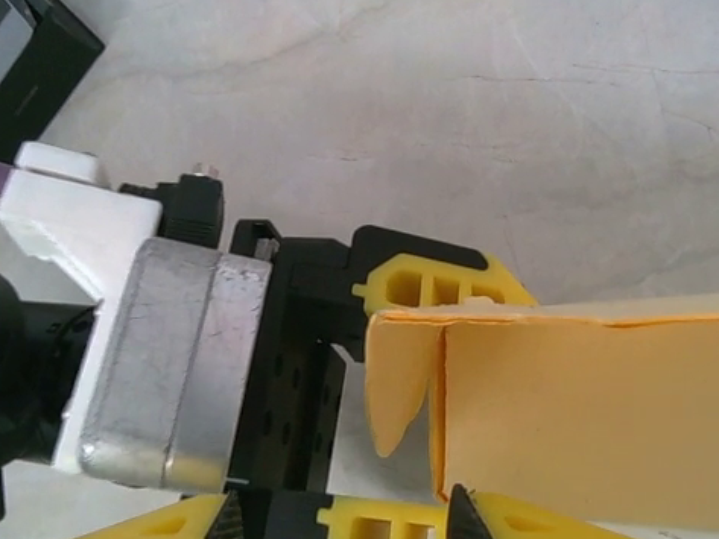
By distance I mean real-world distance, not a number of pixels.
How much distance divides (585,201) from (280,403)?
14.3 cm

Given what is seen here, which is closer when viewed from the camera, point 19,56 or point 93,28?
point 19,56

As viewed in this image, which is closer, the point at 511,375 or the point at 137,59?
the point at 511,375

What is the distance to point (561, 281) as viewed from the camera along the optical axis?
8.88 inches

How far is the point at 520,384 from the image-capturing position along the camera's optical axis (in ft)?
0.50

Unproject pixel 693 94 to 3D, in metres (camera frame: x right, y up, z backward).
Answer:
(0.122, 0.063, -0.224)

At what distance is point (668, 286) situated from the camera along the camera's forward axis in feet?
0.69

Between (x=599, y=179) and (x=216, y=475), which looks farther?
(x=599, y=179)

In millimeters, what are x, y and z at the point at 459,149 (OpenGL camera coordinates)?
(42, 51, -259)

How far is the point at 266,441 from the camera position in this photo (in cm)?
14.8

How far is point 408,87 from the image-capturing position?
0.28 meters

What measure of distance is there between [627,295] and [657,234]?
2.4cm

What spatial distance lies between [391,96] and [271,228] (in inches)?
5.03

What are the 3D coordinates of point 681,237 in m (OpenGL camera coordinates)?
(0.112, 0.011, -0.212)

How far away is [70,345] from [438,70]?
0.19m

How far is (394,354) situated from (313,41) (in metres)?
0.21

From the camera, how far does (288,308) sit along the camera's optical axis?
161 mm

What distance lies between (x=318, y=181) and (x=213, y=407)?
0.17 m

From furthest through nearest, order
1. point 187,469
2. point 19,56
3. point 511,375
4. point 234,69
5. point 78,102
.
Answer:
point 78,102 → point 19,56 → point 234,69 → point 511,375 → point 187,469

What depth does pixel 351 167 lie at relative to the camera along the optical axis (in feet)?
0.92

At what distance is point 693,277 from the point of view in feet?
0.68

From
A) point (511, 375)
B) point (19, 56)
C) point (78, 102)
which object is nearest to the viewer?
point (511, 375)

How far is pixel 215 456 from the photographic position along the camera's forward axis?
12.9 centimetres
